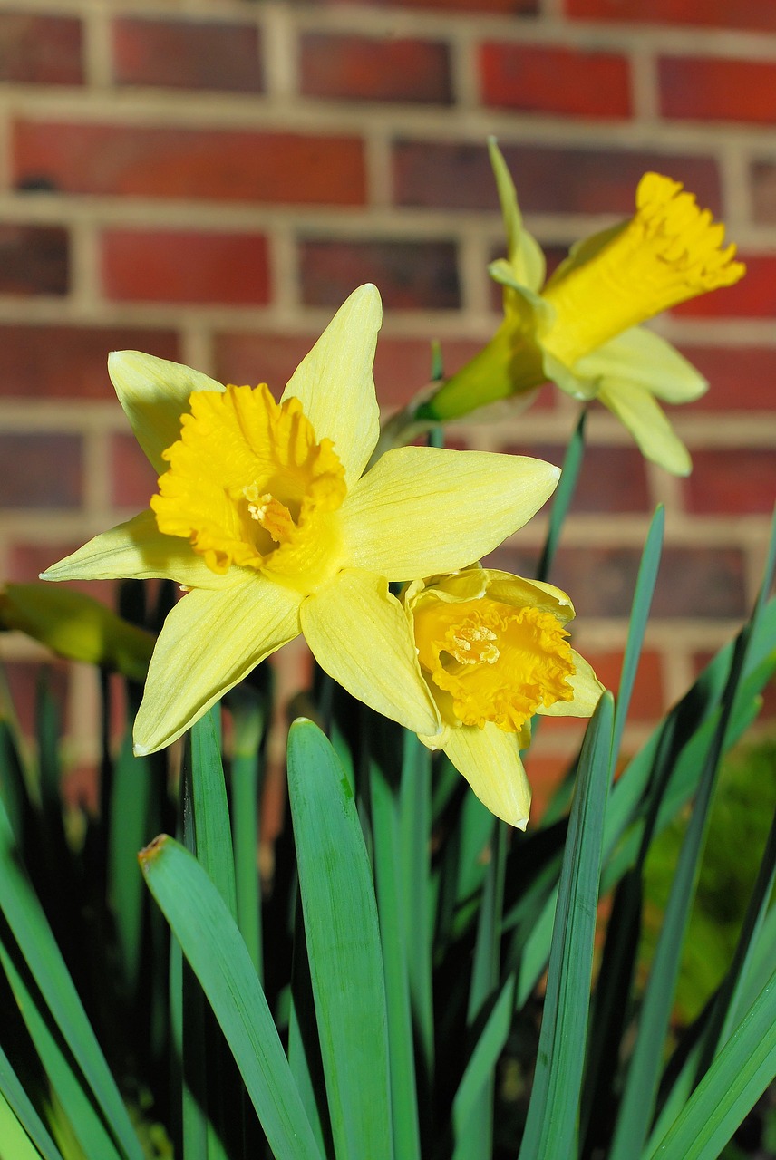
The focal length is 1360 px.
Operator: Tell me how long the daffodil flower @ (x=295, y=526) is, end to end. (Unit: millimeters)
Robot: Around 106mm long.
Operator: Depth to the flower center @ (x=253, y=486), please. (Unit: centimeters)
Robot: It's roughly 30.1cm from the lens.
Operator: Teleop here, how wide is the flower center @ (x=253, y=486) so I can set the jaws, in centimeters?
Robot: About 3.6cm, judging by the image.
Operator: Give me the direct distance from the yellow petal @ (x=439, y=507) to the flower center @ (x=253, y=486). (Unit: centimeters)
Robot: approx 5.1cm
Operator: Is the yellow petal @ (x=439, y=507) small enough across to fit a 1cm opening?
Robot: no
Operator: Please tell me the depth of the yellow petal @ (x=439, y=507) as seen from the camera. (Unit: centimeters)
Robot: Around 27.1cm.
